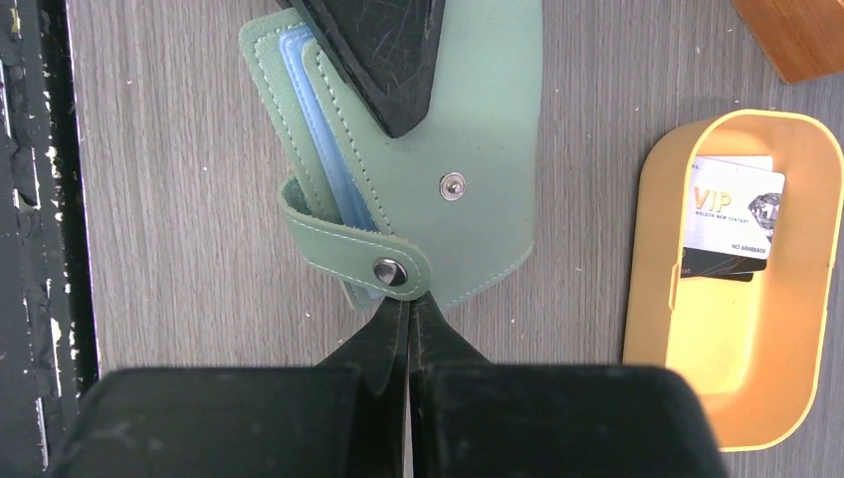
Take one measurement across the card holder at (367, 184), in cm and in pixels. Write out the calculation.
Real size ≈ 7.2 cm
Opposite edges: (292, 162), (534, 151)
Size in pixels = √((534 − 292)² + (162 − 151)²) = 242 px
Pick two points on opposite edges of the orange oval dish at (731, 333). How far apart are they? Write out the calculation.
Real size ≈ 10.7 cm
Opposite edges: (632, 269), (828, 289)
Size in pixels = √((828 − 632)² + (289 − 269)²) = 197 px
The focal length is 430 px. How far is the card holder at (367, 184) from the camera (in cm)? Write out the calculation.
Depth = focal length × real size ÷ size in pixels = 430 × 7.2 ÷ 242 = 12.8 cm
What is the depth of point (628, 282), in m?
0.268
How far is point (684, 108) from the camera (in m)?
0.262
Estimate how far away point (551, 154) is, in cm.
25.0
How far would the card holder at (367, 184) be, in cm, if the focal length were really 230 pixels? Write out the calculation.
Depth = focal length × real size ÷ size in pixels = 230 × 7.2 ÷ 242 = 6.8 cm
